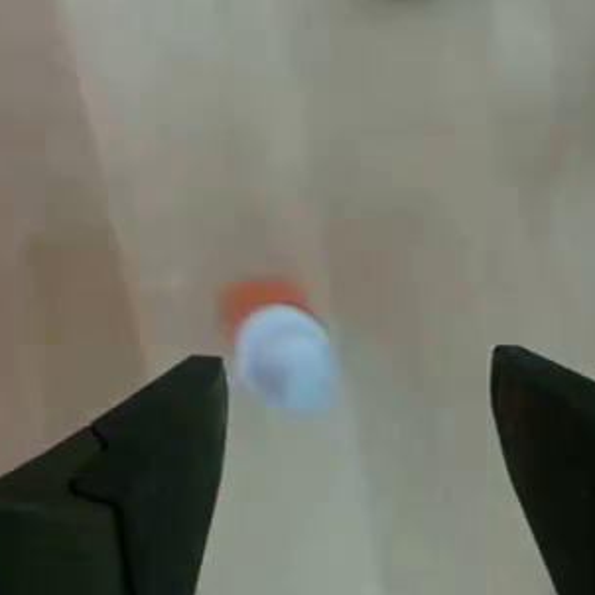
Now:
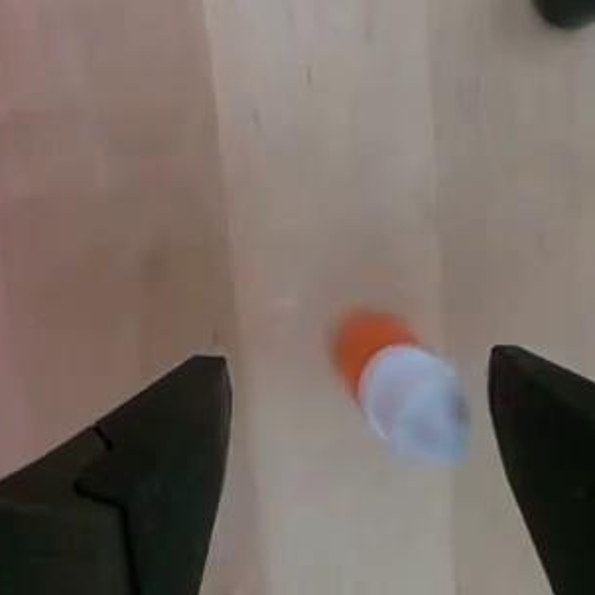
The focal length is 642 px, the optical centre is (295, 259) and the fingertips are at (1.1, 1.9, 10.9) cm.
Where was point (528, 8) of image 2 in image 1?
out of view
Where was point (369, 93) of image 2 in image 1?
[230, 72]
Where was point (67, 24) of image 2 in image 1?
out of view
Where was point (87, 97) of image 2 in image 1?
out of view
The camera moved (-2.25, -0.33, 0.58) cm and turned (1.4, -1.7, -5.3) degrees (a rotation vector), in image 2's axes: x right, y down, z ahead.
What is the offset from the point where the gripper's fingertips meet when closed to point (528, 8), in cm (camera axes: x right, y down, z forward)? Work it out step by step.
Same point in image 1: out of view, so can't triangulate
Depth ≈ 14.3 cm
Right of the camera = (x - centre x) × depth / focal length = (528 - 295) × 14.3 / 642 = 5.2 cm
Down from the camera = (y - centre y) × depth / focal length = (8 - 259) × 14.3 / 642 = -5.6 cm
Offset = (right, down, depth) - fingertips = (5.2, -5.6, 14.3) - (1.1, 1.9, 10.9) = (4.1, -7.5, 3.4) cm
Between the fingers? no
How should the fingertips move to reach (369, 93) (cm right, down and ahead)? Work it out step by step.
Same point in image 1: (230, 72)
Lens distortion: small
Without the rotation = (230, 72) rotated by (-1.4, 1.7, 5.3) degrees = (266, 85)
Disparity in x = 266 - 369 = -103 px
Pixels from centre = 266 - 295 = -29 px
Depth = (focal length × move right - pixels from centre × move ahead) / disparity = (642 × (-2.25) - (-29) × 0.58) / (-103) = (-1444.5 - (-16.82)) / (-103) = -1427.68 / (-103) = 13.9 cm
Right of the camera = (x - centre x) × depth / focal length = (369 - 295) × 13.9 / 642 = 1.6 cm
Down from the camera = (y - centre y) × depth / focal length = (93 - 259) × 13.9 / 642 = -3.6 cm
Offset = (right, down, depth) - fingertips = (1.6, -3.6, 13.9) - (1.1, 1.9, 10.9) = (0.5, -5.5, 3.0) cm
Between the fingers? no
